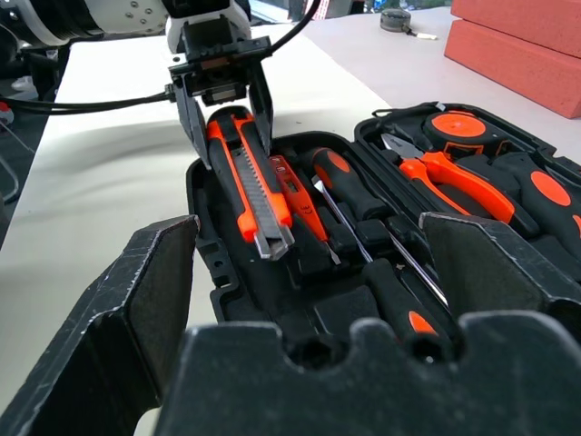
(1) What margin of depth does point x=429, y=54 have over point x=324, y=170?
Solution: about 29.8 centimeters
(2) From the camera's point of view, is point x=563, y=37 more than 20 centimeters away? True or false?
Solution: true
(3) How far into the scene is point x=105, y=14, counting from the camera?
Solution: about 26.8 centimeters
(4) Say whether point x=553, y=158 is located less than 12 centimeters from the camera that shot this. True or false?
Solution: false
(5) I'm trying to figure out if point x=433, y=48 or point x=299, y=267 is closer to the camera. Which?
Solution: point x=299, y=267
